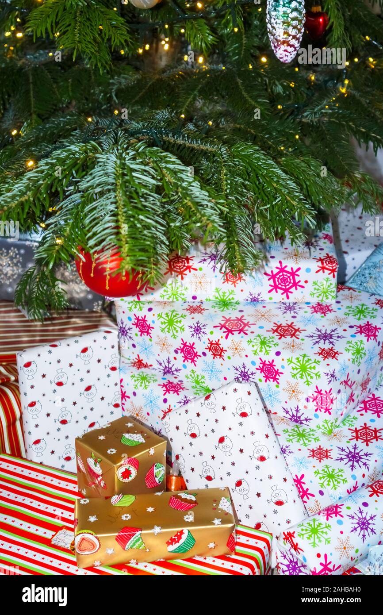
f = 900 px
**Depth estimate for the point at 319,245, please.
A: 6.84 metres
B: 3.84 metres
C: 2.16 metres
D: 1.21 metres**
D

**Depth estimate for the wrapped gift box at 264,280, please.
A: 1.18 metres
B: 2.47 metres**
A

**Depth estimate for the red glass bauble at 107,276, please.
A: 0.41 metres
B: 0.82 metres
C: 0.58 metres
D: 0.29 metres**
B

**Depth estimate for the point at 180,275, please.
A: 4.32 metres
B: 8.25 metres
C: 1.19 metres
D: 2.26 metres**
C

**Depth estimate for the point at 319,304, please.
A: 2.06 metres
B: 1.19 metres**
B

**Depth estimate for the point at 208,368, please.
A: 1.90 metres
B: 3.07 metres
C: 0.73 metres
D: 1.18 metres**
D

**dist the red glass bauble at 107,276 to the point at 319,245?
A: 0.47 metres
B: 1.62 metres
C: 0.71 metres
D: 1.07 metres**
A

